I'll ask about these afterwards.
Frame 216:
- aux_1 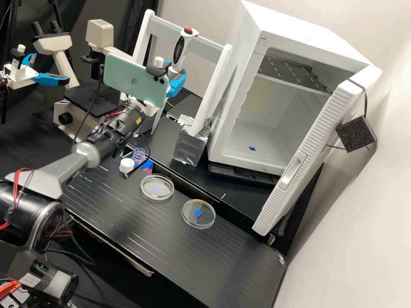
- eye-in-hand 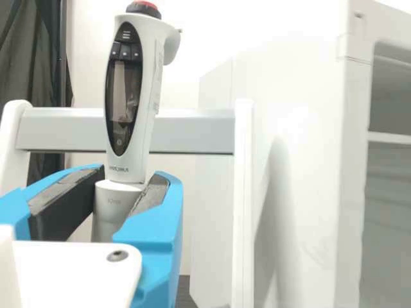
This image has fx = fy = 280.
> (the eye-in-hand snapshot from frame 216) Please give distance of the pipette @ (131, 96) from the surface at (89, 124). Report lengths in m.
0.229
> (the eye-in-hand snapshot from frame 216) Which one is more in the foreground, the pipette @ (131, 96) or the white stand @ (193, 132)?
pipette
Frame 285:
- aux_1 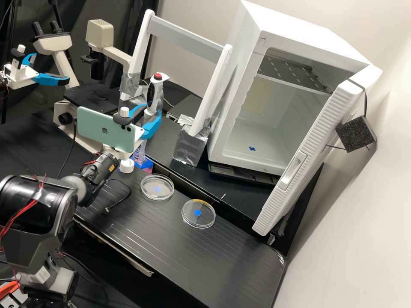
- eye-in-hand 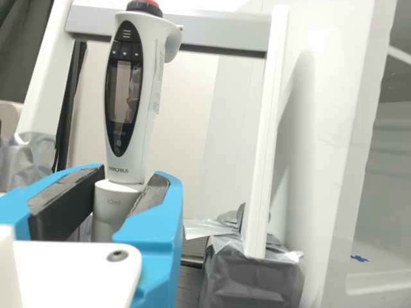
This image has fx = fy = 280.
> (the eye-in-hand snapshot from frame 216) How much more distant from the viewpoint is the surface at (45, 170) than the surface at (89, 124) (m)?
0.781
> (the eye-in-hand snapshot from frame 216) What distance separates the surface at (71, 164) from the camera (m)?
1.150
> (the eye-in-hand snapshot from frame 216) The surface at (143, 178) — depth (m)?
0.127
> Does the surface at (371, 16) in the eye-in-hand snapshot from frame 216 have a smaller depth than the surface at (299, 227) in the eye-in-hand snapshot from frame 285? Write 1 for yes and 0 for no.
1
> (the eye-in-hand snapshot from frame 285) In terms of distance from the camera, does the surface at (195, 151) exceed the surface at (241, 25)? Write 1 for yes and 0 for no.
1
